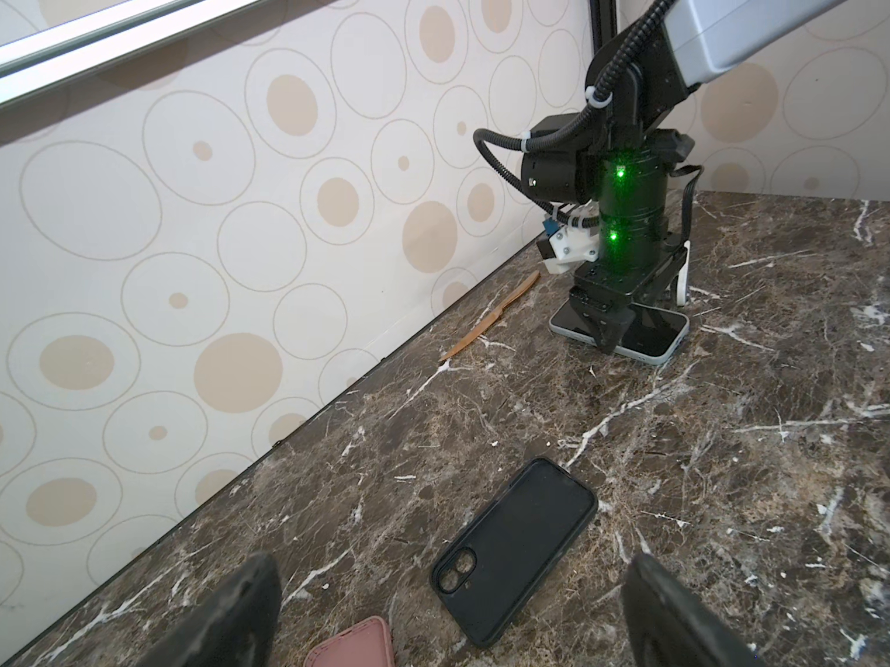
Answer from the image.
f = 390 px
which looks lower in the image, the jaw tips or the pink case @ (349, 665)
the pink case @ (349, 665)
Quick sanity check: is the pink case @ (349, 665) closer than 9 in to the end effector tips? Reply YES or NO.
NO
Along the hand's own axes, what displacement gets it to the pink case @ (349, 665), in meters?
left: 0.079, down: 0.264, forward: 0.114
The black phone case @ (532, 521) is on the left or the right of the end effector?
right
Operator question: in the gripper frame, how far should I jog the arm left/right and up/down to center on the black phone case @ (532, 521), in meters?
right: 0.075, down: 0.194
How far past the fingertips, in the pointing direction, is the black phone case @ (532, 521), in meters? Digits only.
0.184
